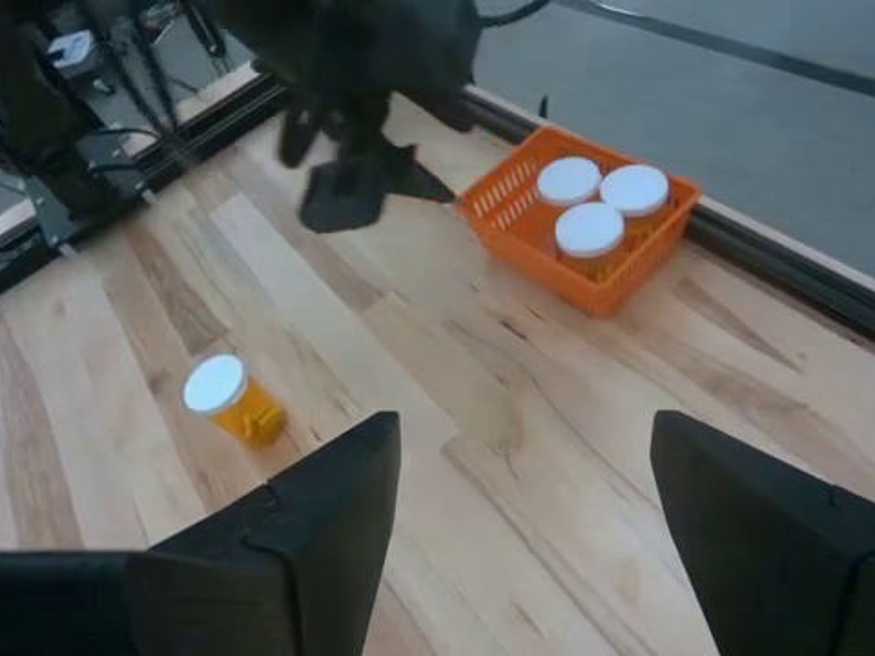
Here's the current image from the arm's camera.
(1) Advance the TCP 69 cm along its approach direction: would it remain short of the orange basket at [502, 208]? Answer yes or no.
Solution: No.
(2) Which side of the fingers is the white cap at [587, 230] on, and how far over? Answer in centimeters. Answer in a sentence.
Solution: That's 6.7 cm right.
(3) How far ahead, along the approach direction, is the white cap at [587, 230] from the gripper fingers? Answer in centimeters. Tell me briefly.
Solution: Close to 29.8 cm.
